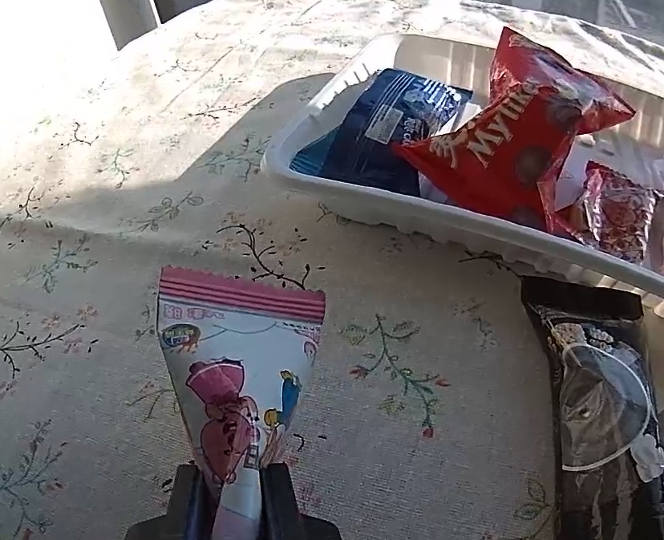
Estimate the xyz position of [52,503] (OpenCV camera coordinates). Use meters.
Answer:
(-0.085, 0.071, 0.124)

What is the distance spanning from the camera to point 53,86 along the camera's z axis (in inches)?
18.88

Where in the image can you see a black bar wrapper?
(604, 451)

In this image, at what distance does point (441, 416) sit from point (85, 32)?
0.59m

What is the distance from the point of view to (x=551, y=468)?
0.422 feet

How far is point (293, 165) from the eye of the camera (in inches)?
7.68

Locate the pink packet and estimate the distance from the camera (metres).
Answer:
(234, 387), 0.106 metres

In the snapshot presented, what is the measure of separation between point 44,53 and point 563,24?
548 mm

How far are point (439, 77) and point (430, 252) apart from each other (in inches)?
6.56

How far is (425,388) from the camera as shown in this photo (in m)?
0.15

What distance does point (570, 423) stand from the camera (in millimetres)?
136

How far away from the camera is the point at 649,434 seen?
0.12m

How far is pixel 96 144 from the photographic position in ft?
0.95

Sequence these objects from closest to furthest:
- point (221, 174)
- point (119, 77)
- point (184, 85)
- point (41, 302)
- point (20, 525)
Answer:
1. point (20, 525)
2. point (41, 302)
3. point (221, 174)
4. point (184, 85)
5. point (119, 77)

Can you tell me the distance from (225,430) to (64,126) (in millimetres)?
317

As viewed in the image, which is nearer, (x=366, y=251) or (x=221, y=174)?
(x=366, y=251)

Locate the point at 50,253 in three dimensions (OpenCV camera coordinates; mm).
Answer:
(-134, -12, 213)

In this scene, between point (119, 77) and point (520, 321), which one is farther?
point (119, 77)

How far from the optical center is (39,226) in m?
0.23
